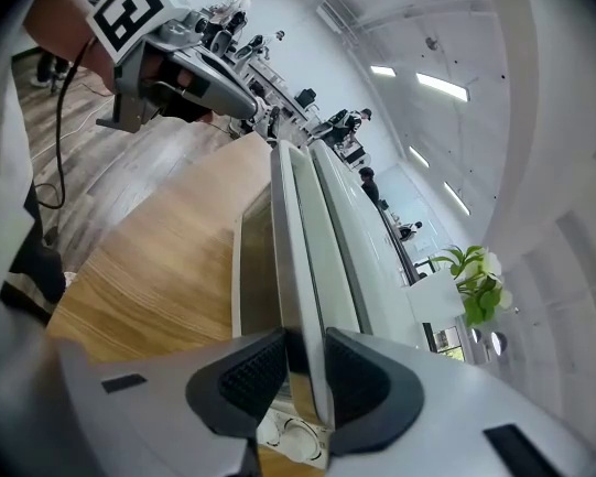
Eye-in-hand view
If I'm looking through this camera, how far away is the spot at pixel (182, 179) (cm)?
about 33.5 cm
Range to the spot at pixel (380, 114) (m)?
about 4.591 m
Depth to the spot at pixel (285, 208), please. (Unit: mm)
about 129 mm
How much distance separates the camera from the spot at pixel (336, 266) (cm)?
about 12.4 cm
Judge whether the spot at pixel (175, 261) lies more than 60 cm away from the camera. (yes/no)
no
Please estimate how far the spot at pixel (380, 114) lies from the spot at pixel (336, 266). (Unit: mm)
about 6760 mm
